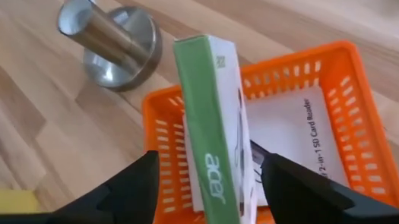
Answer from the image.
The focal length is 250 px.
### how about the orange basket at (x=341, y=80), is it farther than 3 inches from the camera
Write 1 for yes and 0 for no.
1

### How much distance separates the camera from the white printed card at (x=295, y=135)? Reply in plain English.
Seen from the camera, the white printed card at (x=295, y=135) lies at a depth of 19.1 centimeters.

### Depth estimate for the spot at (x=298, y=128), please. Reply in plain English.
The camera sees the spot at (x=298, y=128) at a depth of 19.2 centimeters.

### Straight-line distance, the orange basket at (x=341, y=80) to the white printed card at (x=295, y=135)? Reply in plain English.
The distance from the orange basket at (x=341, y=80) to the white printed card at (x=295, y=135) is 5.0 centimeters.

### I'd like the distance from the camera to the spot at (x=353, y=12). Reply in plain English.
From where the picture was taken, the spot at (x=353, y=12) is about 21.7 centimeters away.

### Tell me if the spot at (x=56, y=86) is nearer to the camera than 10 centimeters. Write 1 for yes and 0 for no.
0

